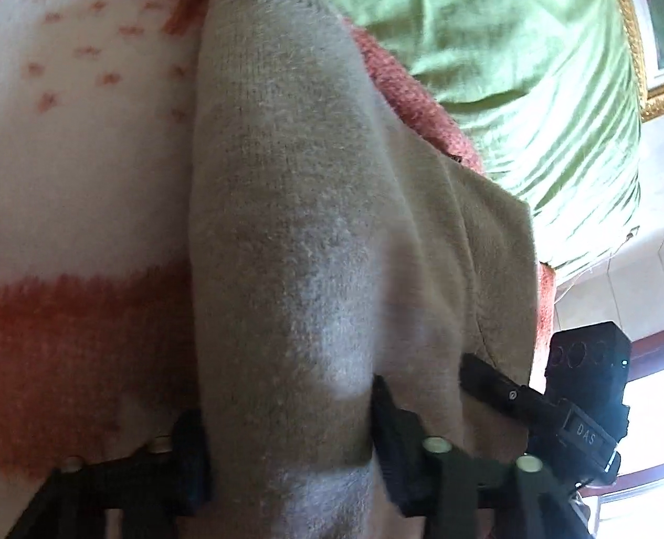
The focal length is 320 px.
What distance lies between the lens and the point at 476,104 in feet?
0.716

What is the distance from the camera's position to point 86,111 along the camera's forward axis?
75 mm

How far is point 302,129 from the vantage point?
0.309 feet

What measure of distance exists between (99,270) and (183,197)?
0.038m

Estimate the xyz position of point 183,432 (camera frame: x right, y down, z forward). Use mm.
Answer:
(-41, 46, 76)

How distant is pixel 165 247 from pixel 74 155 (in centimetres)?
4.5

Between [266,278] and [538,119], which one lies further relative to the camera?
[538,119]

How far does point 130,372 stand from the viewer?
0.089 m

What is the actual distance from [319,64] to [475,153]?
8.25 inches

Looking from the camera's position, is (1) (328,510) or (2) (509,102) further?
(2) (509,102)

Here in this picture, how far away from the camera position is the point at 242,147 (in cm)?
8.7

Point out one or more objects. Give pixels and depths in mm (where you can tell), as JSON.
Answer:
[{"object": "orange-and-white blanket", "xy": [18, 198]}, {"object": "beige knit garment", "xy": [306, 261], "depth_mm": 86}]

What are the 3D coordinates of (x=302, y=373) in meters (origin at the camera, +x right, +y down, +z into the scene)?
(-0.007, 0.027, 0.080)

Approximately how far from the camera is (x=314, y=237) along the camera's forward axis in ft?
0.290

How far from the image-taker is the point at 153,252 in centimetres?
9.4

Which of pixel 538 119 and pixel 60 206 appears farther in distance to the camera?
pixel 538 119

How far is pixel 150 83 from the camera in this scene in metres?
0.093

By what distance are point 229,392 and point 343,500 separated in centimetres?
5.1
